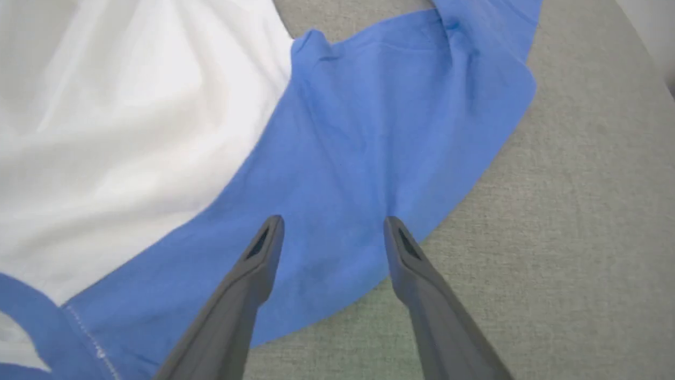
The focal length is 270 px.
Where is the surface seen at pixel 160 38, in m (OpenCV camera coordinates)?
(-0.104, -0.089, 0.150)

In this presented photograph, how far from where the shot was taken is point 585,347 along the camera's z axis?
127mm

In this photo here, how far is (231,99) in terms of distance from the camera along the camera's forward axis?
0.447 ft

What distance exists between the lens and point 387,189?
13.0 cm

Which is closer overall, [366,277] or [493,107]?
[366,277]

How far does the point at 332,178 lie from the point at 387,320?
0.071 metres

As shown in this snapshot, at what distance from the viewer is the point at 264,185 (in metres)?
0.127

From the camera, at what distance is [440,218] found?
5.41 inches

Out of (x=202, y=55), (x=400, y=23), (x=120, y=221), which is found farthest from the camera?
(x=400, y=23)

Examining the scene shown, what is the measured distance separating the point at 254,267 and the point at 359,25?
0.591ft

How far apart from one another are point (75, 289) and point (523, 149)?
0.795 ft

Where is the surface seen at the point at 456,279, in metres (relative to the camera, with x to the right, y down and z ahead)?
(0.058, 0.044, 0.131)

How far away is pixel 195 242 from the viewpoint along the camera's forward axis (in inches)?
4.59

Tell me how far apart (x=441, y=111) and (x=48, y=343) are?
21.1 centimetres

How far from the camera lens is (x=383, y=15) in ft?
0.638

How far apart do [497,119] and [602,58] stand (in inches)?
6.46

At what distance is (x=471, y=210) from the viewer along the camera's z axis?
0.467ft

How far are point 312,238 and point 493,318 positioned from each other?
3.76 inches

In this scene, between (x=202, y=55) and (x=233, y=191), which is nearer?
(x=233, y=191)

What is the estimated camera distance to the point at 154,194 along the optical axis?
121 mm

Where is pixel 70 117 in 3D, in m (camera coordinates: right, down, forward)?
(-0.138, -0.038, 0.129)

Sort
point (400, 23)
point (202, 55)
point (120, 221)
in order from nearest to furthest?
point (120, 221) < point (202, 55) < point (400, 23)
